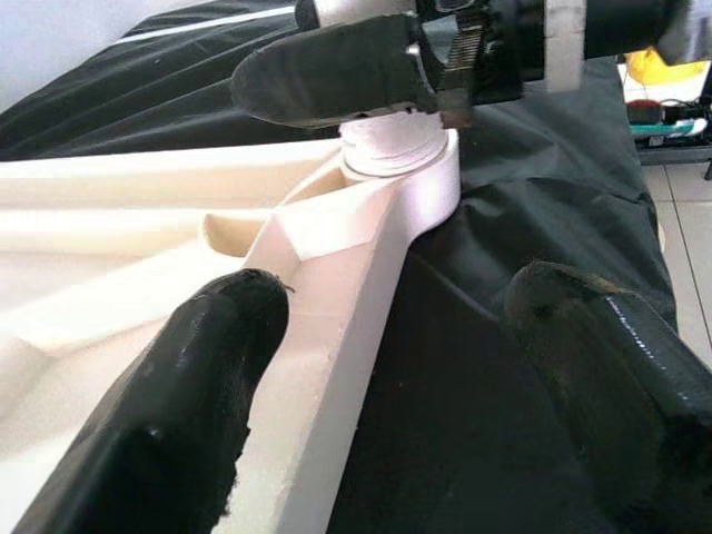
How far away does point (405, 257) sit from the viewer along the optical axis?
22.4 centimetres

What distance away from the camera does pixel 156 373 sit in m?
0.061

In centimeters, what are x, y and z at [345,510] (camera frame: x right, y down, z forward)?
(-0.5, 8.2, 14.9)

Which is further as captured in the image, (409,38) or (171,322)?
(409,38)

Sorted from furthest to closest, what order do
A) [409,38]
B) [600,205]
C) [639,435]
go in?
[600,205] > [409,38] > [639,435]

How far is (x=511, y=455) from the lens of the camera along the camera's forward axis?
14.5 cm

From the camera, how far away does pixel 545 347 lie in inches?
3.34

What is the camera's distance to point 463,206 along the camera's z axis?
0.243 meters

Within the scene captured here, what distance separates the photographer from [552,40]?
12.3 cm

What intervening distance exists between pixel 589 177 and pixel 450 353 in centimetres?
13.7

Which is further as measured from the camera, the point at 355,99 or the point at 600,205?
the point at 600,205

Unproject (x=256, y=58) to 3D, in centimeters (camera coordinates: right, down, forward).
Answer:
(-3.1, -6.2, 13.7)

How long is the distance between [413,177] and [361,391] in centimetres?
9.8

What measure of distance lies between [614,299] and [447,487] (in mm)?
100

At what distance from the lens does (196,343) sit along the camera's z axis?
0.220ft

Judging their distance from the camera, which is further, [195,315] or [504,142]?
[504,142]

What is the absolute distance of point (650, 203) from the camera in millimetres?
228

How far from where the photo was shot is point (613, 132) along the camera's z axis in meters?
0.270

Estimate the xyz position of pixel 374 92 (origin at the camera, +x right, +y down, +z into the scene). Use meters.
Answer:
(0.004, -0.050, 0.133)

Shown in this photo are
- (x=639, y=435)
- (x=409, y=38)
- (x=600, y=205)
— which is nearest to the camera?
(x=639, y=435)

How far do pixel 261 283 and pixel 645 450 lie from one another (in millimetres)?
69

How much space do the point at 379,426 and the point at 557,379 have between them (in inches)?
3.82

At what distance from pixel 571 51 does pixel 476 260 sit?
107 millimetres
